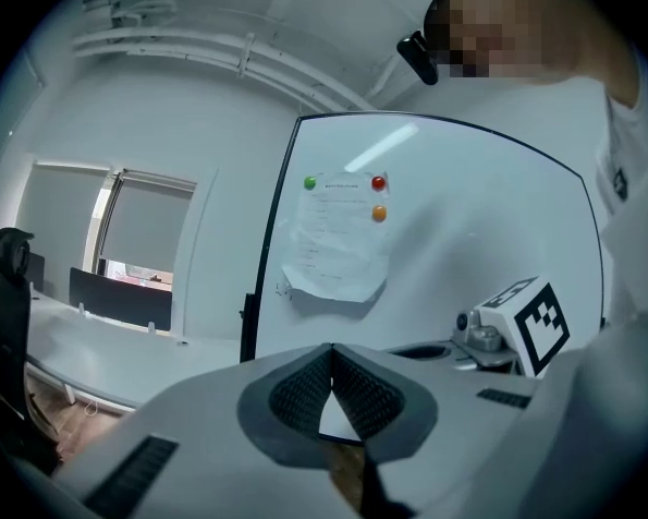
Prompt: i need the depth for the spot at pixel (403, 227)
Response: 314 millimetres

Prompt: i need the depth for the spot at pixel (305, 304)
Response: 338 millimetres

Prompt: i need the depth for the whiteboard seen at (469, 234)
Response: 276 millimetres

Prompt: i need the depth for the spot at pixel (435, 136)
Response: 330 millimetres

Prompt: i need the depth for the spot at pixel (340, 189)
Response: 362 millimetres

